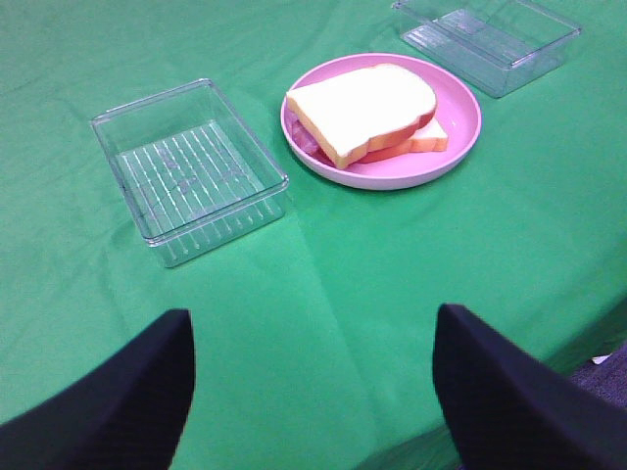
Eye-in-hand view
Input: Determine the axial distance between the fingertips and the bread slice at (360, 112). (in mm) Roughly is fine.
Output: approximately 388 millimeters
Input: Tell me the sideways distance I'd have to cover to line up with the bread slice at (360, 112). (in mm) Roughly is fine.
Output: right by 54 millimeters
